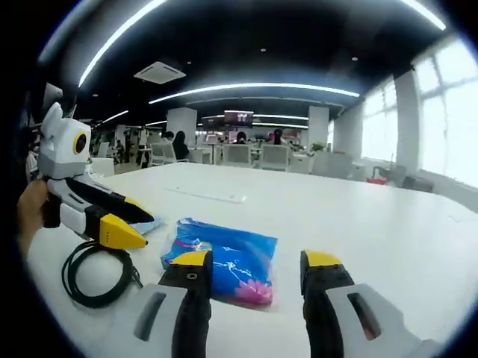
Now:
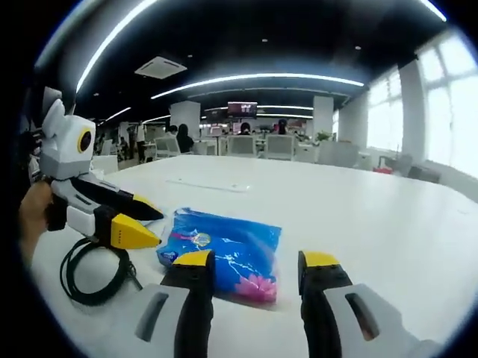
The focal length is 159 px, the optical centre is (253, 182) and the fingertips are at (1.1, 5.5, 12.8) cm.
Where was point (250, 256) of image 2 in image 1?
[248, 263]
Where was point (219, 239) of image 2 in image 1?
[220, 248]
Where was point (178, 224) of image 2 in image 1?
[181, 233]
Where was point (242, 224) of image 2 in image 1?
[241, 234]
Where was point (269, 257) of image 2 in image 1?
[266, 264]
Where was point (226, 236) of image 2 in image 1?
[227, 244]
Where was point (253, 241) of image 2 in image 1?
[251, 249]
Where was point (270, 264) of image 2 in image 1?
[266, 270]
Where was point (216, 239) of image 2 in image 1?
[217, 248]
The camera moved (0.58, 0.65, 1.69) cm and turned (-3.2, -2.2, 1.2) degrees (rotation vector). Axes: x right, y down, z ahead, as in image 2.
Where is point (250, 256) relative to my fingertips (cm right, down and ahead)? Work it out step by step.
Match in image 1: (248, 263)
Lens distortion: small
With the camera's turn undone = (248, 263) rotated by (3.2, 2.2, -1.2) degrees = (256, 252)
Parallax in x = 256 - 250 = 6 px, too small to triangulate
Depth by eye: about 14.0 cm
Right of the camera: about -0.3 cm
Down from the camera: about 7.2 cm
From the fingertips = (right, down, depth) - fingertips = (-0.3, 7.2, 14.0) - (1.1, 5.5, 12.8) = (-1.4, 1.7, 1.2) cm
If I closed now, would that point be between the fingertips? maybe
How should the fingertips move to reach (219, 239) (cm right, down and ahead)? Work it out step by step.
Match in image 1: (220, 248)
Lens distortion: small
With the camera's turn undone = (220, 248) rotated by (3.2, 2.2, -1.2) degrees = (228, 238)
Parallax in x = 228 - 219 = 9 px, too small to triangulate
Depth by eye: about 15.6 cm
Right of the camera: about -3.6 cm
Down from the camera: about 6.1 cm
From the fingertips = (right, down, depth) - fingertips = (-3.6, 6.1, 15.6) - (1.1, 5.5, 12.8) = (-4.7, 0.6, 2.8) cm
If I closed now, would that point be between the fingertips? no
